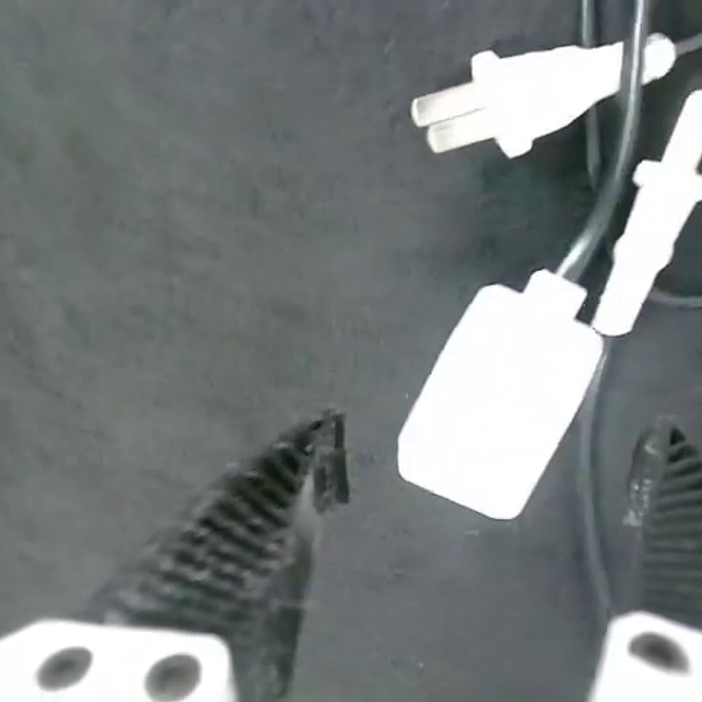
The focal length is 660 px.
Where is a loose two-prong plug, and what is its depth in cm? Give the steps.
Location: (525, 95)
Edge pixels: (412, 110), (606, 97)
Apparent span = √((606 - 412)² + (110 - 97)²) = 194 px
Real span ≈ 4.0 cm
Distance = focal length × real span / apparent span = 660 × 4.0 / 194 = 13.6 cm
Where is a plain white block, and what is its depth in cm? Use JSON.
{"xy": [496, 398], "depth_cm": 14.8}
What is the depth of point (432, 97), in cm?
13.9
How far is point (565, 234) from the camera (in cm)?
15.4
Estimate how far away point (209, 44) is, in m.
0.144
